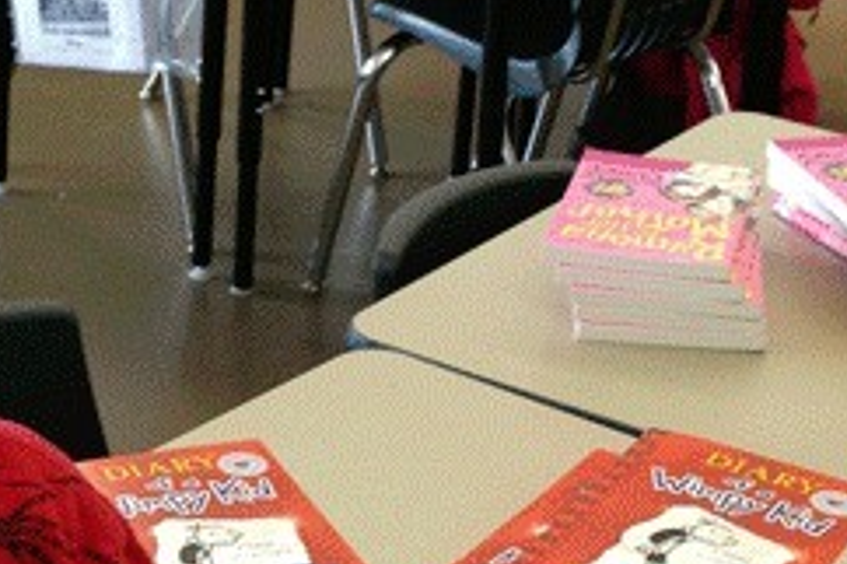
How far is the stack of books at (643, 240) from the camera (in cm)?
203.1
